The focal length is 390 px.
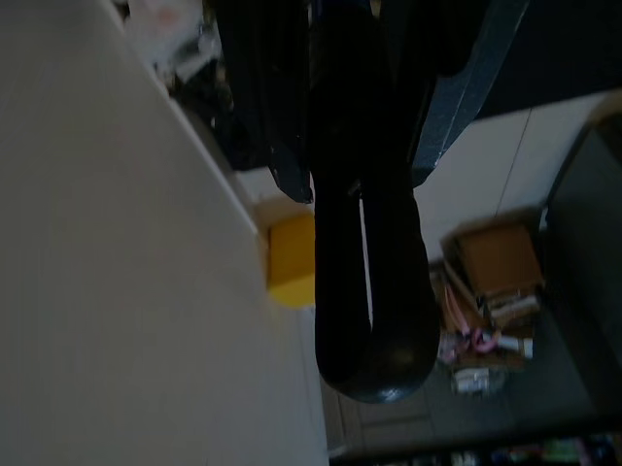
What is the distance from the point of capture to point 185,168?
2.932 feet

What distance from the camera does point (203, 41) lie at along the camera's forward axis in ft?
2.617

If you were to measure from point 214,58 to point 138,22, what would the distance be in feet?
0.591

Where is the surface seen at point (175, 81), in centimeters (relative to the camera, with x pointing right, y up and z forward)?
(-29.4, 33.7, 84.4)

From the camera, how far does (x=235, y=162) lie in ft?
3.721

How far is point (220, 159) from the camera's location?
3.531ft

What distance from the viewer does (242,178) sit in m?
1.218

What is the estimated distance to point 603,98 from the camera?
3.686 feet

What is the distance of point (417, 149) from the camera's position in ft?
0.260

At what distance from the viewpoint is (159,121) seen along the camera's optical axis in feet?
2.694

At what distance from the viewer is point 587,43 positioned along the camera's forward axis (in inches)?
37.58

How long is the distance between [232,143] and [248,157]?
0.074m

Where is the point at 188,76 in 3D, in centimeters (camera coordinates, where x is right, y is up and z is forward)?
(-26.4, 34.5, 83.8)

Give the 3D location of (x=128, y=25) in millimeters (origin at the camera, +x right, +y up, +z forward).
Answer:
(-330, 383, 705)
